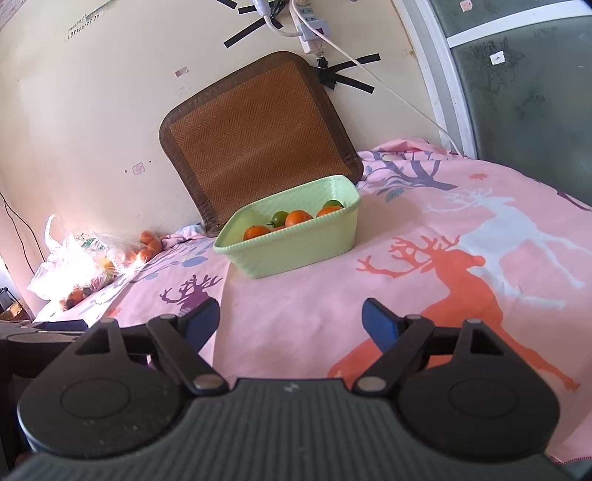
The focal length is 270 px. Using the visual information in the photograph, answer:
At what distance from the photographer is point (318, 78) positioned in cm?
52.6

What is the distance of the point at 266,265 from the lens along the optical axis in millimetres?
289

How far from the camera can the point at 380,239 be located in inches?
11.16

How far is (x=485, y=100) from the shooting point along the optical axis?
1.280 feet

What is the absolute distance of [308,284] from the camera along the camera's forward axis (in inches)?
10.17

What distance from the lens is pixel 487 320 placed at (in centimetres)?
14.4

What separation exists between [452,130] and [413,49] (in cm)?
22.4

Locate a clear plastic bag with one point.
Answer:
[74,266]

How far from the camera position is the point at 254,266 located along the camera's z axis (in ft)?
0.96

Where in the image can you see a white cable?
(342, 52)

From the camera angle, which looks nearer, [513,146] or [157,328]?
[157,328]

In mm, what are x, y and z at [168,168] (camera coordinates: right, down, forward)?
(-282, -162, 595)

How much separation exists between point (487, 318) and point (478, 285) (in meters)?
0.03

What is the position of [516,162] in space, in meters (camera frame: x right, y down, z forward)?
(0.440, -0.145, 0.384)

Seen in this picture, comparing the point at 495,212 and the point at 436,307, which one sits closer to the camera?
the point at 436,307

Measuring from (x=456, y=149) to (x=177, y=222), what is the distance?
2.150 feet

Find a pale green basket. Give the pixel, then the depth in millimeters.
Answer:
(296,252), 279 millimeters

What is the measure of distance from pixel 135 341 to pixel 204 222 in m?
0.57

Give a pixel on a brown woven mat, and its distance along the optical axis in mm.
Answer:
[258, 136], 564 mm

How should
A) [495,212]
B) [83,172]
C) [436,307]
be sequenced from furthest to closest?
1. [83,172]
2. [495,212]
3. [436,307]

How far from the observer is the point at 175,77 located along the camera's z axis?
517 millimetres
